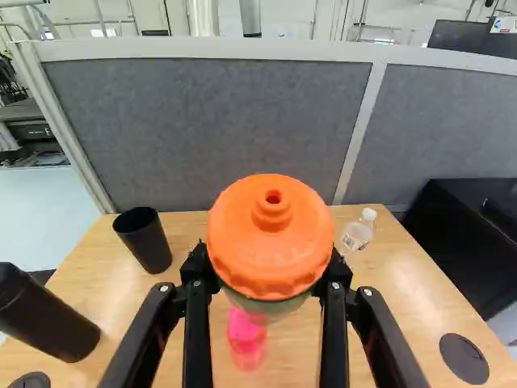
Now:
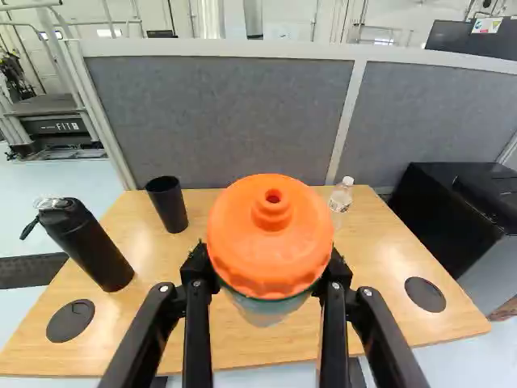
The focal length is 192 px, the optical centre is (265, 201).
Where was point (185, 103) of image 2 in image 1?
[167, 114]
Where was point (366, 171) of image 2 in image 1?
[379, 188]
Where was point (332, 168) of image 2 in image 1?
[341, 186]
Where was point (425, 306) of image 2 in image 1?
[465, 376]
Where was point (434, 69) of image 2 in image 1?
[463, 74]
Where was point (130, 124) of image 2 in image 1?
[103, 139]
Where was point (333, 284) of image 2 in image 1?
on the gripper
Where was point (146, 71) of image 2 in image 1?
[118, 77]
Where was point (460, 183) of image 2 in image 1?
[491, 206]
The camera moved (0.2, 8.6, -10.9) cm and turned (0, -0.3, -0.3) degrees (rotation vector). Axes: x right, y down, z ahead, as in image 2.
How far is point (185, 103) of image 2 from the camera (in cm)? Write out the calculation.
Same point in image 1: (167, 114)
Lens distortion: small
With the camera's turn undone = (167, 114) rotated by (0, 0.3, 0.3) degrees = (169, 114)
Parallax in x = 169 − 185 = -16 px
Pixels from centre = 169 − 265 = -96 px
Depth = (focal length × move right − pixels from centre × move ahead) / parallax = (192 × 0.2 − (-96) × (-10.9)) / (-16) = (38.4 − 1046.4) / (-16) = -1008 / (-16) = 63.0 cm
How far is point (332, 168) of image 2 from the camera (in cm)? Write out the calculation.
Same point in image 1: (341, 186)
Lens distortion: small
With the camera's turn undone = (341, 186) rotated by (0, 0.3, 0.3) degrees = (342, 186)
Parallax in y = 186 − 168 = 18 px
Pixels from centre = 186 − 201 = -15 px
Depth = (focal length × move down − pixels from centre × move ahead) / parallax = (192 × 8.6 − (-15) × (-10.9)) / 18 = (1651.2 − 163.5) / 18 = 1487.7 / 18 = 82.7 cm
